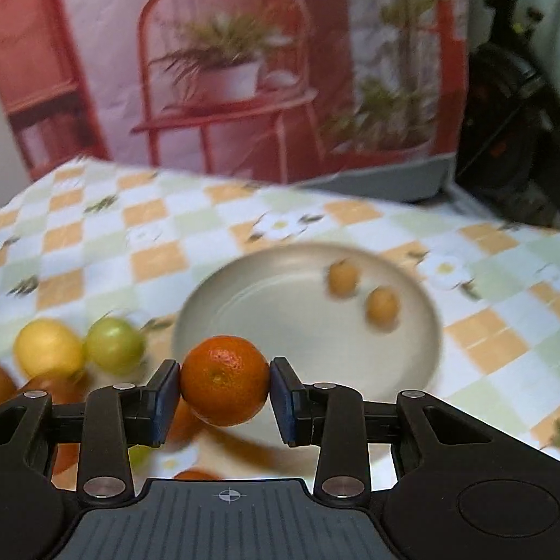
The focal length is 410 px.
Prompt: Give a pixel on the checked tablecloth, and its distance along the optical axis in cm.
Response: (516, 344), 25.6 centimetres

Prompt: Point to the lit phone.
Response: No lit phone in view, so I can't say.

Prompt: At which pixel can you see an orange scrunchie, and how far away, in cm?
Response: This photo doesn't show any orange scrunchie.

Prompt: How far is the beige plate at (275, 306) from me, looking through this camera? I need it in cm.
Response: Roughly 33.2 centimetres.

